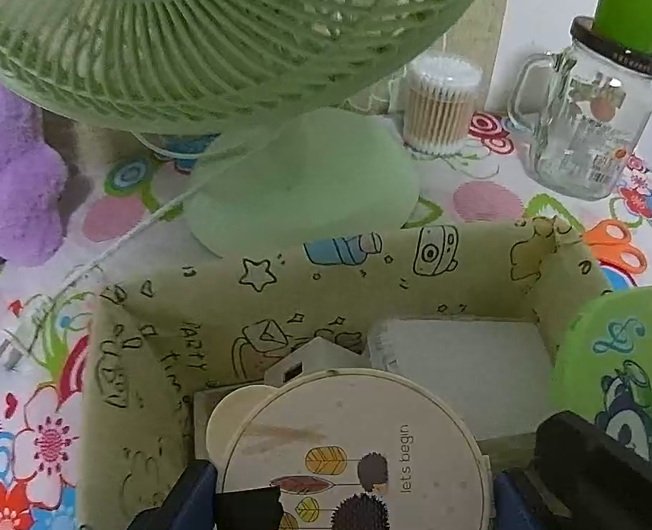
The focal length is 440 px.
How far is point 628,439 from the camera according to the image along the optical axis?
0.077m

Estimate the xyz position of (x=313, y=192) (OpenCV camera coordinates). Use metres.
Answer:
(-0.008, -0.049, 0.294)

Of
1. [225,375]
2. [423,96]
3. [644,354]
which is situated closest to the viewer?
[644,354]

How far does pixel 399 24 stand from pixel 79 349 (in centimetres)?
25.5

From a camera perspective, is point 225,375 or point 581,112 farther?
point 581,112

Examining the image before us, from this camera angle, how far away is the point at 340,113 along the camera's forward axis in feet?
1.163

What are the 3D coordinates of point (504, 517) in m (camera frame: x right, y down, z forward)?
(0.044, 0.061, 0.088)

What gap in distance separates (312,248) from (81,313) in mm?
200

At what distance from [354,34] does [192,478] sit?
145 mm

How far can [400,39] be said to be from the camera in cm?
15.6

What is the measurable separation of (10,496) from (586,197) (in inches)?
18.50

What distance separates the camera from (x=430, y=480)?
0.329 feet

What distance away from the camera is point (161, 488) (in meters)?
0.145

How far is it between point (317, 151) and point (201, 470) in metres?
0.256

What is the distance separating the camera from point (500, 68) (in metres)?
0.379

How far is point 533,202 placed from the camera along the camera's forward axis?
0.317 meters

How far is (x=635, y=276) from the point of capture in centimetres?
27.0

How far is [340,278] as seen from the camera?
0.162m

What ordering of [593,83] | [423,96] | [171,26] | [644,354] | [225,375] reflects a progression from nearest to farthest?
[644,354] < [171,26] < [225,375] < [593,83] < [423,96]

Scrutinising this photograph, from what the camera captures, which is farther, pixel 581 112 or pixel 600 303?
pixel 581 112

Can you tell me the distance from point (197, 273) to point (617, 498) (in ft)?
0.471

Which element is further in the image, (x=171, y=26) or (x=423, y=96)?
(x=423, y=96)

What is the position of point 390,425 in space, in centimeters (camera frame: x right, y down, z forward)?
(1.7, 4.2, 10.9)
